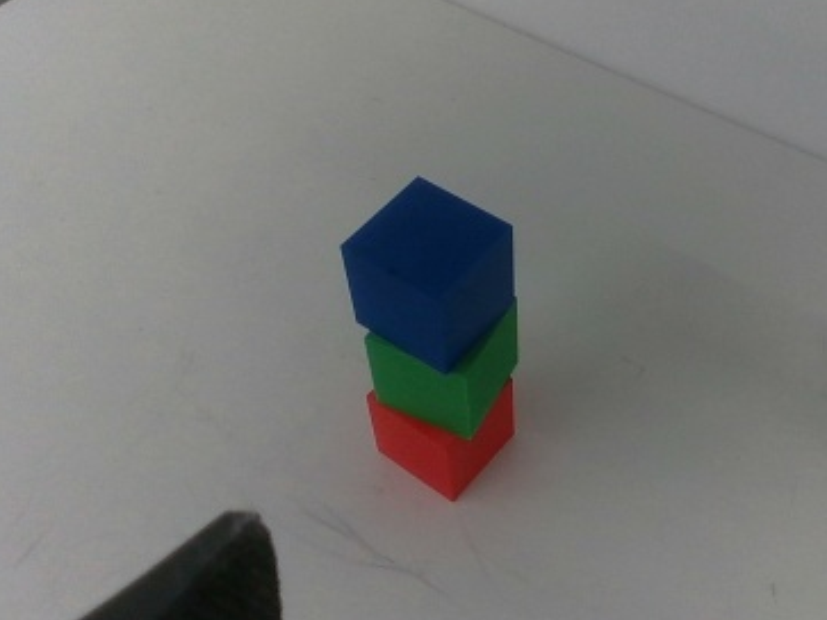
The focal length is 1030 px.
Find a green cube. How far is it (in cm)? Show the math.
Position in the image: (452, 397)
Edge pixels: (376, 394), (514, 366)
Size in pixels = √((514 − 376)² + (394 − 366)²) = 141 px
Physical size ≈ 6.5 cm
Distance from the camera = focal length × physical size / size in pixels = 1030 × 6.5 / 141 = 47.5 cm
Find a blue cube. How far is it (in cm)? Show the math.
Position in the image: (431, 251)
Edge pixels: (360, 229), (502, 315)
Size in pixels = √((502 − 360)² + (315 − 229)²) = 166 px
Physical size ≈ 7.1 cm
Distance from the camera = focal length × physical size / size in pixels = 1030 × 7.1 / 166 = 44.1 cm
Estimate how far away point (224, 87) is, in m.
0.697
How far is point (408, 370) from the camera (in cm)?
44.3
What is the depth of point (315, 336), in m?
0.568
